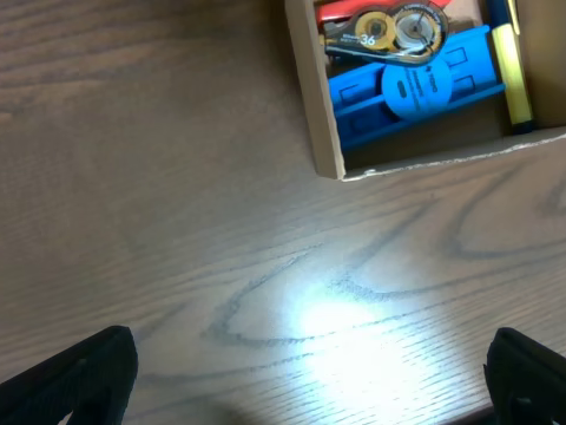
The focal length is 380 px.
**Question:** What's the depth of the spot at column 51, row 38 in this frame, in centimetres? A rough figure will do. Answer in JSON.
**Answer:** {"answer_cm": 29}

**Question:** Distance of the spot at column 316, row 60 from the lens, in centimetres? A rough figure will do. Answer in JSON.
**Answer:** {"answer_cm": 20}

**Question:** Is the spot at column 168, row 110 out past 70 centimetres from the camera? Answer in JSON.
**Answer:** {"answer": false}

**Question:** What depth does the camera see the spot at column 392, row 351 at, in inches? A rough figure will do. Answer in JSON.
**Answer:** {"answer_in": 13}

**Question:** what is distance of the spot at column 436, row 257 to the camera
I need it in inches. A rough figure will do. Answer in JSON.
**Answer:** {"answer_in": 13}

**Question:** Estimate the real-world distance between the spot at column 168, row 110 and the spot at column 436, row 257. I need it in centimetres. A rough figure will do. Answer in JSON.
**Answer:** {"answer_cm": 25}

